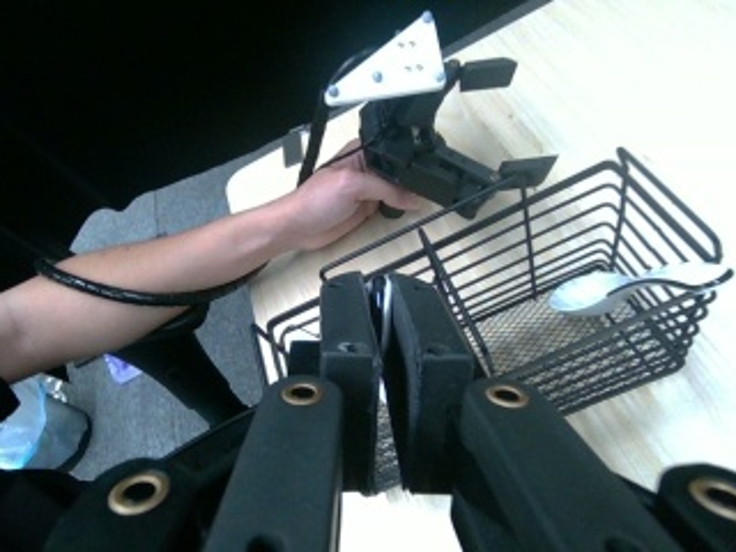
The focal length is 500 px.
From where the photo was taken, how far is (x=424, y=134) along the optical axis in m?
0.355

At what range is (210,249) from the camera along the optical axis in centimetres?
39.6

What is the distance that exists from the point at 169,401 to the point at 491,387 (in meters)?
1.329

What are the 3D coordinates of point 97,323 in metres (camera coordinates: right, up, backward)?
(-0.221, -0.039, -0.390)

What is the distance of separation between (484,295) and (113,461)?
119.4 cm

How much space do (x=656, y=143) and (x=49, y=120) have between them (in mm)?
1208

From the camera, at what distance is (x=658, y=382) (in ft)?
1.063

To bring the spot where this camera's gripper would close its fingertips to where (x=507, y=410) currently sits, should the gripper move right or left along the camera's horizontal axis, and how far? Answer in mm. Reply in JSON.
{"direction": "right", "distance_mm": 19}

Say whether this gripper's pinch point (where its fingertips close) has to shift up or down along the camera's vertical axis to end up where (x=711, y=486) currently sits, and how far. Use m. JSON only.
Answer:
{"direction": "down", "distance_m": 0.016}

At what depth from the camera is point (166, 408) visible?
1.241 metres

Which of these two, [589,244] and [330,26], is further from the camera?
[330,26]

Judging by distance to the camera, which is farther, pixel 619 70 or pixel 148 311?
pixel 619 70

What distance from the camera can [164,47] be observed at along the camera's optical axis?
978 mm

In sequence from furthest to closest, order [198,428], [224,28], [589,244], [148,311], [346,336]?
[198,428]
[224,28]
[148,311]
[589,244]
[346,336]

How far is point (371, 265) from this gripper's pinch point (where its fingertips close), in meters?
0.322

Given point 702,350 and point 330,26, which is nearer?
point 702,350

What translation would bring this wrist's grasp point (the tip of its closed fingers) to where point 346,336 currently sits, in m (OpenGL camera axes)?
(-0.002, -0.003, 0.031)

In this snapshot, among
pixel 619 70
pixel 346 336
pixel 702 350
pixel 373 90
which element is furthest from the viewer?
pixel 619 70

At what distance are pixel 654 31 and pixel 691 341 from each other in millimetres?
331

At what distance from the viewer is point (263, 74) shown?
1.065 m

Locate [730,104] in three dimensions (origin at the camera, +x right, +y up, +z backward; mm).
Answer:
(276, 132, -408)

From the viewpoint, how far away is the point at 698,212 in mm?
372

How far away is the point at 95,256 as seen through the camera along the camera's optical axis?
0.398 metres

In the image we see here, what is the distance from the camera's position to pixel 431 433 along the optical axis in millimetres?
78

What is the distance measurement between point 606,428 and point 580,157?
22.0cm

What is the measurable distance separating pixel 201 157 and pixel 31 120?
0.399 meters

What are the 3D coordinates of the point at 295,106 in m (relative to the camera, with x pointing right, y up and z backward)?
(-0.172, 0.397, -1.162)
